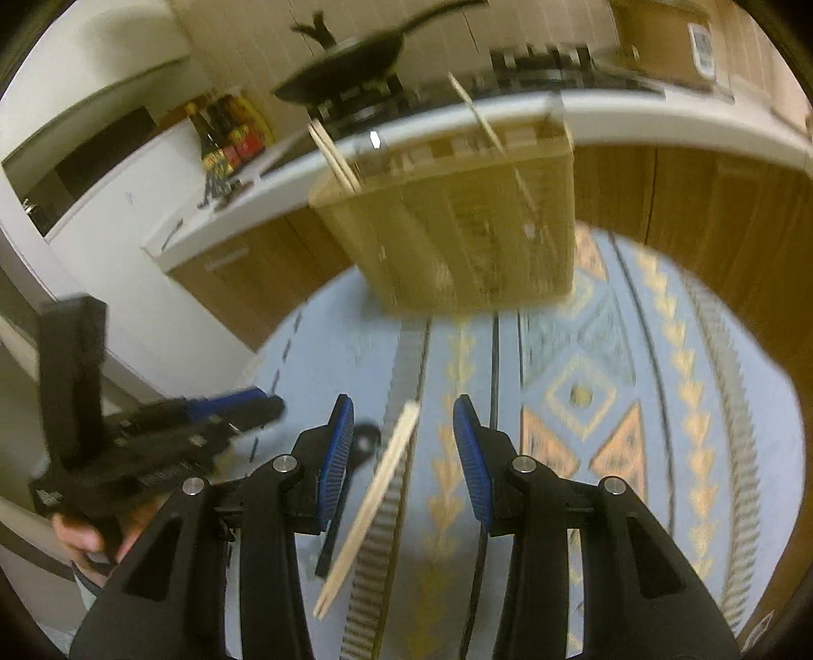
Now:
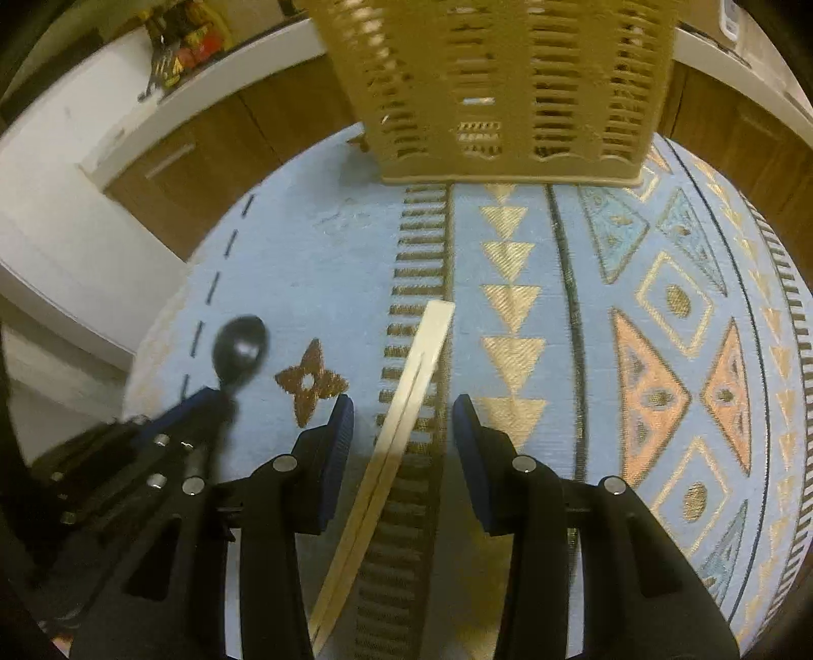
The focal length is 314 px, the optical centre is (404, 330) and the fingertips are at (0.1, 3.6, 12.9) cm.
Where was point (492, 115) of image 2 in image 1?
[446, 275]
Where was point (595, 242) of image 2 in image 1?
[520, 357]
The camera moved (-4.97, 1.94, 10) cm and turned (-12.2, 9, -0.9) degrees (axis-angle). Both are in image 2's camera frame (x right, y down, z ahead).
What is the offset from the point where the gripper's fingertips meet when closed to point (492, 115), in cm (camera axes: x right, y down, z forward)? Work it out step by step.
In image 1: (446, 275)
Lens distortion: too large to triangulate
Depth by eye ≈ 13.1 cm
Right of the camera ≈ 4.6 cm
Down from the camera ≈ -11.2 cm
From the fingertips = (right, down, depth) - fingertips = (4.6, -11.2, 13.1) - (0.1, 3.6, 12.9) = (4.5, -14.8, 0.2) cm
Between the fingers? no
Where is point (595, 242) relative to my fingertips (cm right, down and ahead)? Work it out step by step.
In image 1: (520, 357)
Lens distortion: too large to triangulate
Depth by eye ≈ 14.1 cm
Right of the camera ≈ 10.2 cm
Down from the camera ≈ -4.7 cm
From the fingertips = (right, down, depth) - fingertips = (10.2, -4.7, 14.1) - (0.1, 3.6, 12.9) = (10.1, -8.3, 1.2) cm
Between the fingers? no
